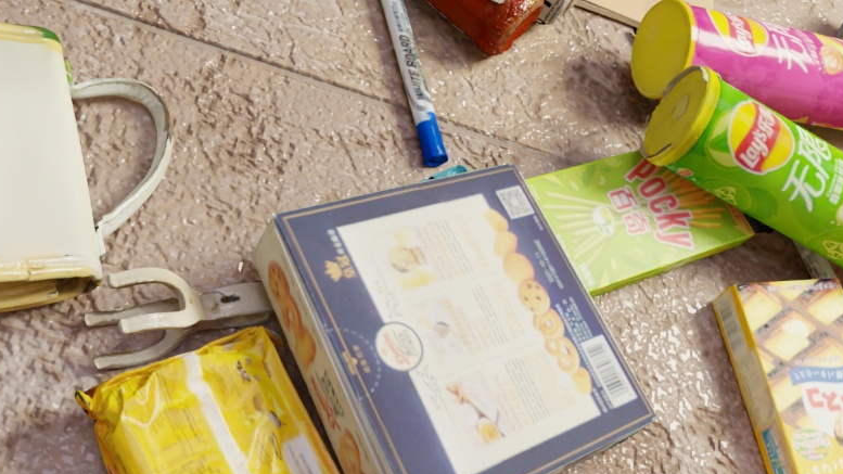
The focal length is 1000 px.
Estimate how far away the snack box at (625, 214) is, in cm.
67.0
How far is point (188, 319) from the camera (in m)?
0.524
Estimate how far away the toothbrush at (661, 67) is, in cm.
73.8
